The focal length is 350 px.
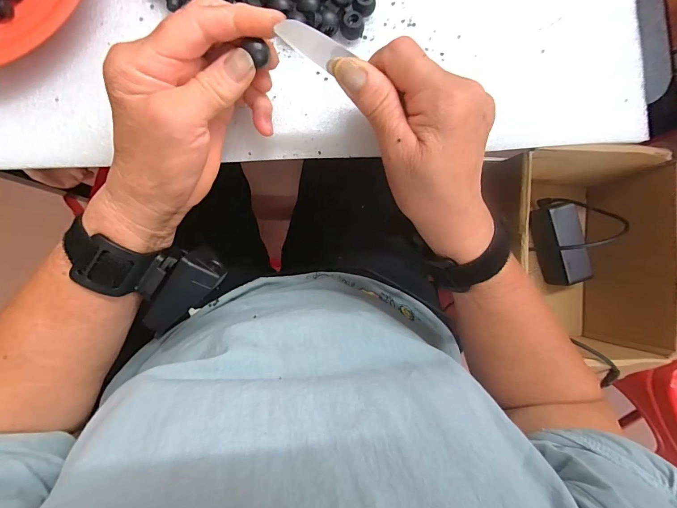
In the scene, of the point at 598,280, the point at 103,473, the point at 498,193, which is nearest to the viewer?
the point at 103,473

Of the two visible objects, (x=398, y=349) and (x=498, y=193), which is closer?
(x=398, y=349)

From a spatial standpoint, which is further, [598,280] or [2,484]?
[598,280]

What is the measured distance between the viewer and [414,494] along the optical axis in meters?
0.18

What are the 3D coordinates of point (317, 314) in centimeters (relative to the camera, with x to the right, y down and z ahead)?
(-1.8, 5.2, 29.6)

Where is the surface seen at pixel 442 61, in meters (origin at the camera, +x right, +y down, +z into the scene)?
(0.080, -0.148, 0.267)

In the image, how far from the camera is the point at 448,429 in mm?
207

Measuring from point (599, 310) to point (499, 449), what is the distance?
0.50 metres

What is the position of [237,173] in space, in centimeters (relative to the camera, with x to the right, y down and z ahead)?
(-16.3, -13.0, 56.3)

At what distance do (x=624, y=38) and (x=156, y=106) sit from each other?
349mm

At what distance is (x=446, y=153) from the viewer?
7.91 inches

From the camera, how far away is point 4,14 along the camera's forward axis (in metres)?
0.24

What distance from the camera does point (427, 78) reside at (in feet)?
0.64

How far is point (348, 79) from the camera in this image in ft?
0.67

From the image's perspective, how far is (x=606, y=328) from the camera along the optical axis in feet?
1.85

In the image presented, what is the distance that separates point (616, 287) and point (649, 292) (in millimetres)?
54

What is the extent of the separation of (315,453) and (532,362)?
0.19 metres

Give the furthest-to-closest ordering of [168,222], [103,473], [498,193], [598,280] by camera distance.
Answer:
[598,280] > [498,193] > [168,222] > [103,473]

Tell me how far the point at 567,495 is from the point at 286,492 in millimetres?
152

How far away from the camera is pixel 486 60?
0.880 feet

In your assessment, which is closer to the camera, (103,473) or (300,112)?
(103,473)

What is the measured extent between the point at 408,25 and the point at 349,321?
239 millimetres

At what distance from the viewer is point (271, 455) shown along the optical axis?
0.19m
